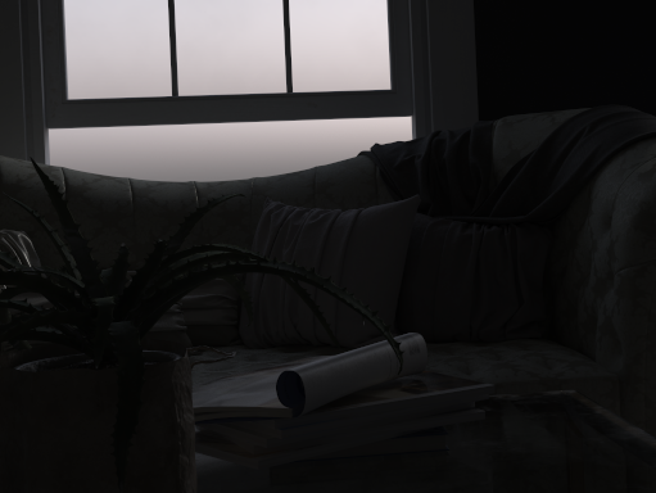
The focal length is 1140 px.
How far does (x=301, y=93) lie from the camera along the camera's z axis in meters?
4.32

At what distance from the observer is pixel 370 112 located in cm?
434

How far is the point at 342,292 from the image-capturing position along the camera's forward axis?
1.11 meters

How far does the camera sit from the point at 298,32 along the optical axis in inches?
171

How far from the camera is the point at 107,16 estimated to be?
168 inches

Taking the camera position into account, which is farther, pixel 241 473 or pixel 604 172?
pixel 604 172

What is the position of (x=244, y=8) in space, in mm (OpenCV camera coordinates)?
(-316, -903, 4313)

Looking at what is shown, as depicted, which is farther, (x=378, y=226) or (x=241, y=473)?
(x=378, y=226)

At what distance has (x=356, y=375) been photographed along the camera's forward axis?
142 centimetres

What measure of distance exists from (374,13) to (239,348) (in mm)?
1573

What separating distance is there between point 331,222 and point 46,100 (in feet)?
4.64

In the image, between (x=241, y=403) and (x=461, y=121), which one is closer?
(x=241, y=403)

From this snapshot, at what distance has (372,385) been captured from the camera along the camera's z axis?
1.55 meters

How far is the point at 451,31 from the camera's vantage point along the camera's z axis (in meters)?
4.26

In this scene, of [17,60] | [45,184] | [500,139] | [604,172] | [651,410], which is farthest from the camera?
[17,60]

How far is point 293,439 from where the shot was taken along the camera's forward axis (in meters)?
1.38

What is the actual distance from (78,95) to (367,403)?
10.2 feet

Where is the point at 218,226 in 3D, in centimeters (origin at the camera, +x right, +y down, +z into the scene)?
(-35, -7, 370)

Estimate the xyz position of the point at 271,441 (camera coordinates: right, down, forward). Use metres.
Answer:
(-0.07, 0.23, 1.36)

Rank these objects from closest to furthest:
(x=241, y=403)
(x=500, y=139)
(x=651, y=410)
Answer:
(x=241, y=403) < (x=651, y=410) < (x=500, y=139)

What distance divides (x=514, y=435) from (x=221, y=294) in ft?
6.72

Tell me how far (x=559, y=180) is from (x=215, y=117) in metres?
1.48

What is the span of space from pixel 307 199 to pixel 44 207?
824 mm
